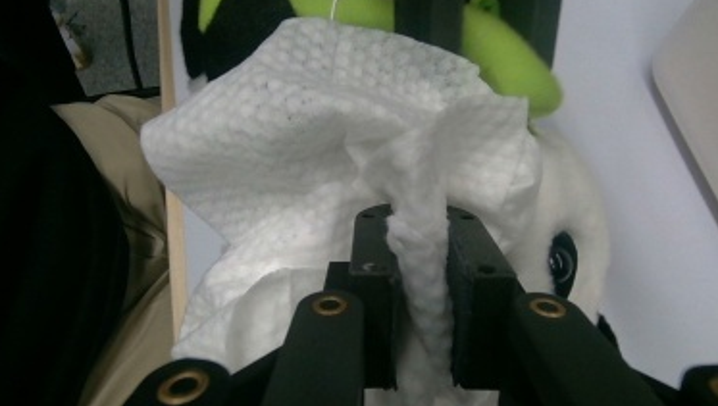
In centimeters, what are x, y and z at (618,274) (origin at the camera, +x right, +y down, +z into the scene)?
(13.8, 3.8, 21.7)

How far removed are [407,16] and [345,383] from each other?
96mm

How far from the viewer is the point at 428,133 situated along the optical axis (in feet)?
0.274

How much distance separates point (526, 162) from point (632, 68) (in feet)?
0.857

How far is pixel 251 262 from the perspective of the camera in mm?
97

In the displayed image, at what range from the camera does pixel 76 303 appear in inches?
11.09

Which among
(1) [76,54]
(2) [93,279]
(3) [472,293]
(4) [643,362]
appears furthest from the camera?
(1) [76,54]

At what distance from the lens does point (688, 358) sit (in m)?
0.197

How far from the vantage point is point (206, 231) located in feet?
0.736

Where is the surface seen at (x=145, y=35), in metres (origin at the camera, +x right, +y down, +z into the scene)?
(-0.600, -0.472, 1.195)

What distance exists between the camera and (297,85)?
0.273 feet

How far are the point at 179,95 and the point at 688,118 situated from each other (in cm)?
31.0

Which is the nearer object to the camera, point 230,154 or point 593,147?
point 230,154

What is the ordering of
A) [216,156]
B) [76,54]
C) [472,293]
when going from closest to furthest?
1. [472,293]
2. [216,156]
3. [76,54]

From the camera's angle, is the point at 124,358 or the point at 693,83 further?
the point at 124,358

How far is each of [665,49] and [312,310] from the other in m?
0.298

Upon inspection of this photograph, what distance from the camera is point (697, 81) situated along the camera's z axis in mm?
234

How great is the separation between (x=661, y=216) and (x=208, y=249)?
9.93 inches

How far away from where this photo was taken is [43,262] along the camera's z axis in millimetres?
267

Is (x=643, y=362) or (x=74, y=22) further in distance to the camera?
(x=74, y=22)

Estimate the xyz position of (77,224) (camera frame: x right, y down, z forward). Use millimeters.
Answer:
(-195, 15, 294)

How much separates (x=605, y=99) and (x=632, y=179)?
6.1 centimetres

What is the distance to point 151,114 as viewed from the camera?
382 millimetres
